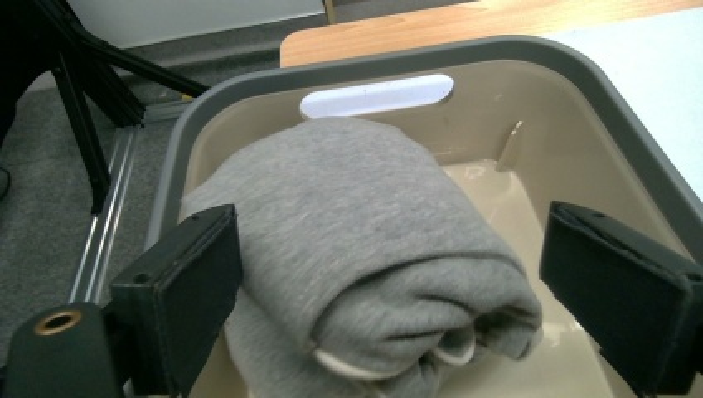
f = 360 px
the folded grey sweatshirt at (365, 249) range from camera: 10.2 cm
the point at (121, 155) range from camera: 120.2 cm
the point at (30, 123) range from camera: 134.2 cm
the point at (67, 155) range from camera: 122.6 cm
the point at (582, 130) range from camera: 16.5 cm
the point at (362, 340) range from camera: 9.7 cm
